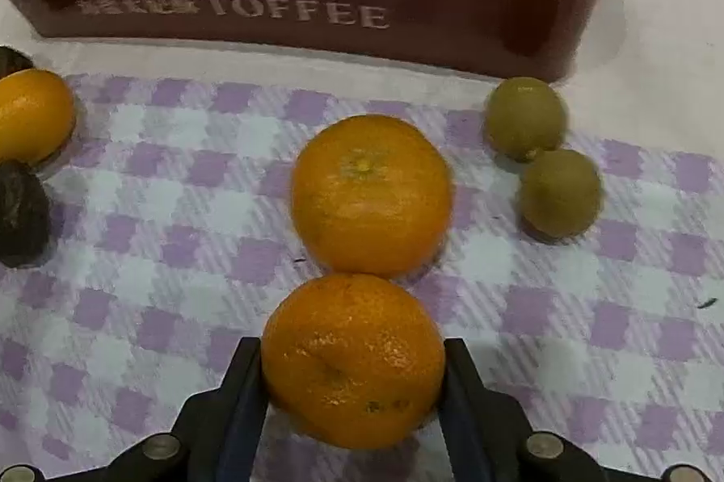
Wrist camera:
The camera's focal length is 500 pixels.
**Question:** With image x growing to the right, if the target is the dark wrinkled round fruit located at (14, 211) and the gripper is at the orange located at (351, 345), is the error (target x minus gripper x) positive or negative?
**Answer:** Negative

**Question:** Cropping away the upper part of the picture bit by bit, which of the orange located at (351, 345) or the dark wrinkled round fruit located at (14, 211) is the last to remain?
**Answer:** The orange

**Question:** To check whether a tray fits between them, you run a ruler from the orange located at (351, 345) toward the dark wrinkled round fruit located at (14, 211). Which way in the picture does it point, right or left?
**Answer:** Left

